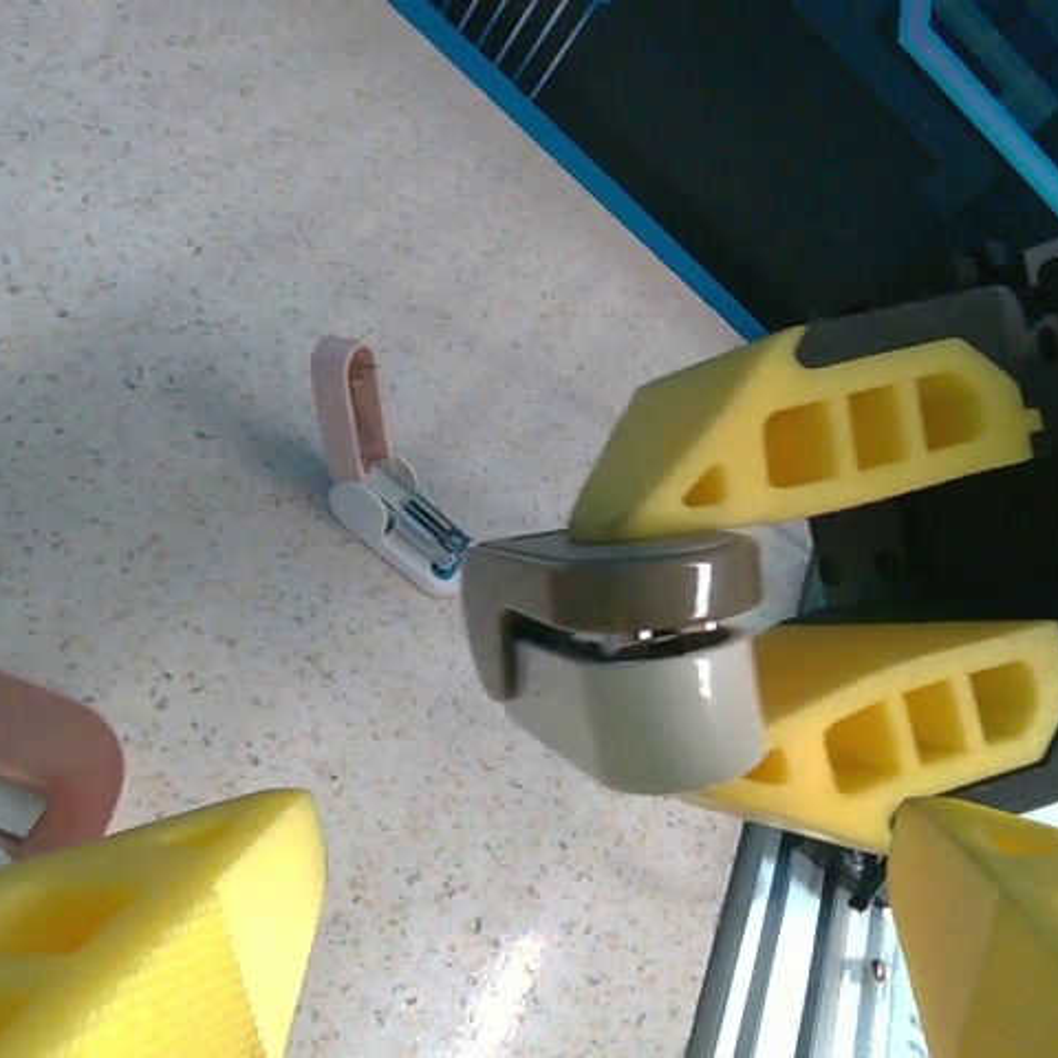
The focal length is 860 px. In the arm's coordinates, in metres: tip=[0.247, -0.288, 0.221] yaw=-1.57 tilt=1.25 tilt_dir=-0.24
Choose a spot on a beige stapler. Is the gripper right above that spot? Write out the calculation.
Beige stapler: at (627, 673)
Spot straight below the gripper: below the image
Offset right in the image ≈ -0.004 m
Offset up in the image ≈ 0.016 m
Image right, in the arm's axes = (cos(yaw), sin(yaw)) = (cos(-1.57), sin(-1.57)) = (0.001, -1.000)
Image up, in the arm's axes = (-sin(yaw), cos(yaw)) = (1.000, 0.001)
Move = offset right * image right + offset up * image up = -0.004 * (0.001, -1.000) + 0.016 * (1.000, 0.001) = (0.016, 0.004) m
Target = tip + move = (0.247, -0.288) + (0.016, 0.004) = (0.263, -0.284) m
Length of the move = sqrt(0.016^2 + 0.004^2) = 0.016 m
Lined up (within 0.02 m)? 0.016 < 0.02, so yes
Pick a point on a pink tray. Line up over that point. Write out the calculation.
Pink tray: at (20, 739)
Spot straight below the gripper: below the image
Offset right in the image ≈ -0.061 m
Offset up in the image ≈ 0.070 m
Image right, in the arm's axes = (cos(yaw), sin(yaw)) = (cos(-1.57), sin(-1.57)) = (0.001, -1.000)
Image up, in the arm's axes = (-sin(yaw), cos(yaw)) = (1.000, 0.001)
Move = offset right * image right + offset up * image up = -0.061 * (0.001, -1.000) + 0.070 * (1.000, 0.001) = (0.070, 0.061) m
Target = tip + move = (0.247, -0.288) + (0.070, 0.061) = (0.317, -0.227) m
Length of the move = sqrt(0.070^2 + 0.061^2) = 0.093 m
Lined up before the move (within 0.02 m)? 0.093 >= 0.02, so no
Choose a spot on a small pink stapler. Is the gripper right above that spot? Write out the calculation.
Small pink stapler: at (362, 430)
Spot straight below the gripper: below the image
Offset right in the image ≈ 0.002 m
Offset up in the image ≈ 0.211 m
Image right, in the arm's axes = (cos(yaw), sin(yaw)) = (cos(-1.57), sin(-1.57)) = (0.001, -1.000)
Image up, in the arm's axes = (-sin(yaw), cos(yaw)) = (1.000, 0.001)
Move = offset right * image right + offset up * image up = 0.002 * (0.001, -1.000) + 0.211 * (1.000, 0.001) = (0.211, -0.002) m
Target = tip + move = (0.247, -0.288) + (0.211, -0.002) = (0.458, -0.290) m
Length of the move = sqrt(0.211^2 + (-0.002)^2) = 0.211 m
Lined up (within 0.02 m)? 0.211 >= 0.02, so no
